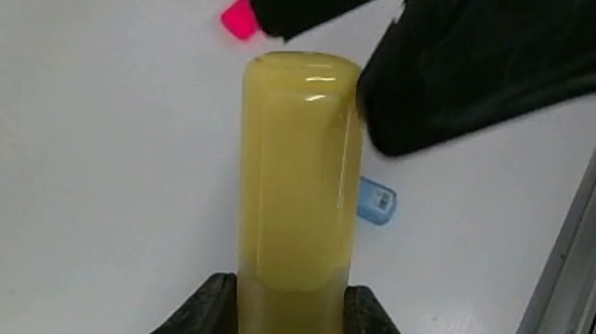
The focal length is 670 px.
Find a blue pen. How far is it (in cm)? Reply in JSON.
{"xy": [377, 203], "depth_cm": 46.9}
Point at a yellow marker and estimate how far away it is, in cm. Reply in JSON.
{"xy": [302, 183], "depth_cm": 12.9}
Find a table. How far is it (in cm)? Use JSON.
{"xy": [29, 11], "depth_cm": 44.7}
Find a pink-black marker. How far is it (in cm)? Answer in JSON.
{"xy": [235, 17], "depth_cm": 47.9}
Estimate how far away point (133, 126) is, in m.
0.446
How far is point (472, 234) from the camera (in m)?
0.500
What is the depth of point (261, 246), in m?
0.133
